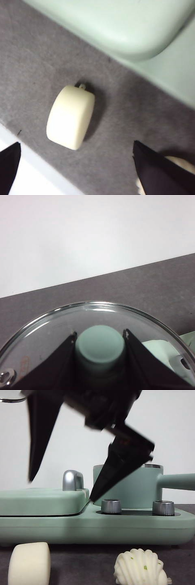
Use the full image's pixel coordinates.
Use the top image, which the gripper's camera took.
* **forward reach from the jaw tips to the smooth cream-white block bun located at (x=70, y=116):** 5.9 cm
